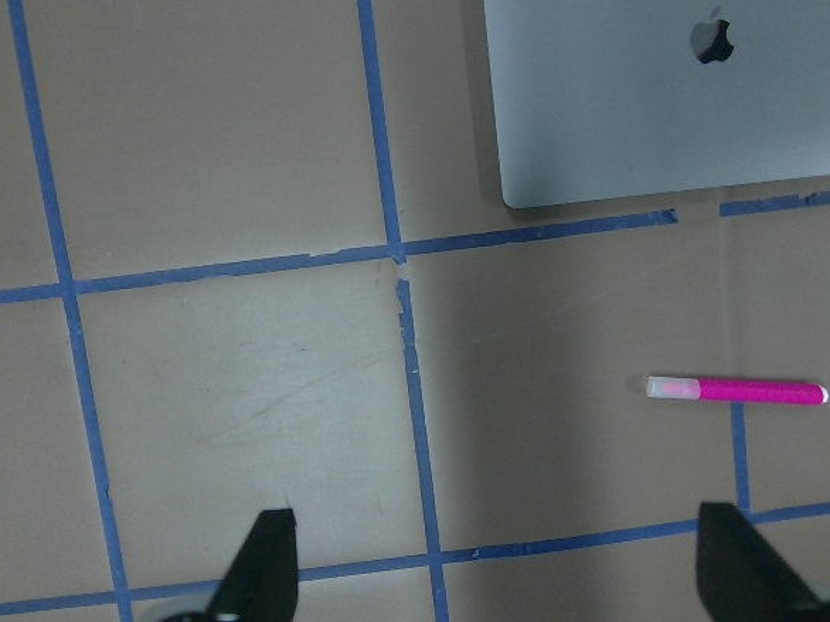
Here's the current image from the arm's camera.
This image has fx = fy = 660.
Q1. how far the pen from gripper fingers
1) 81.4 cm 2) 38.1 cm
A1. 2

